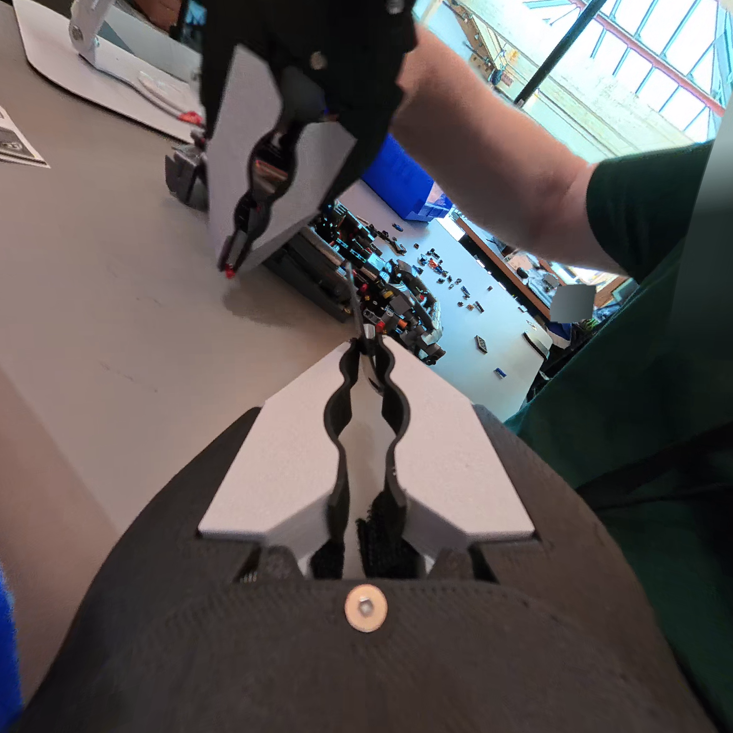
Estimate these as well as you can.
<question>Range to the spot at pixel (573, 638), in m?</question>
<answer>about 0.045 metres</answer>
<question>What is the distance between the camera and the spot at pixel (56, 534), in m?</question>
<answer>about 0.109 metres</answer>
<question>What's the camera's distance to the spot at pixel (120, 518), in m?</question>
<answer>about 0.121 metres</answer>
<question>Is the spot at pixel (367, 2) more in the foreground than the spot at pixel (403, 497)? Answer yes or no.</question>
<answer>no</answer>
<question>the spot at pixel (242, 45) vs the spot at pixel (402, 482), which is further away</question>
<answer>the spot at pixel (242, 45)</answer>
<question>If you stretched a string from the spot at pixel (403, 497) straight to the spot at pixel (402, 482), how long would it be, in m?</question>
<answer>about 0.004 metres</answer>
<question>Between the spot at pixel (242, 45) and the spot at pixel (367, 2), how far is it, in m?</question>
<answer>about 0.059 metres</answer>
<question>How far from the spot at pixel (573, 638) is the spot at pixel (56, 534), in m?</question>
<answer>about 0.146 metres</answer>
